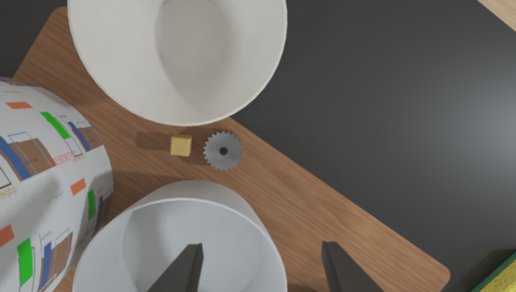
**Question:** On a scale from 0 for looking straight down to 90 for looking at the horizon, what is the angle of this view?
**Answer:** roughly 12 degrees

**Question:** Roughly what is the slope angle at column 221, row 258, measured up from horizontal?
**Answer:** roughly 0 degrees

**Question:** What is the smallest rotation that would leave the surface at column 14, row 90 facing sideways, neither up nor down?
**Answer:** roughly 1 degree

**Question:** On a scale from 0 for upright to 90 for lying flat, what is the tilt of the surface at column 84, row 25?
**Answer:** roughly 34 degrees

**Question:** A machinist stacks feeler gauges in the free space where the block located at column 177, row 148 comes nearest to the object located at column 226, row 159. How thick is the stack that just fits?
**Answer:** roughly 14mm

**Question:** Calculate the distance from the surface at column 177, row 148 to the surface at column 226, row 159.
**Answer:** roughly 48mm

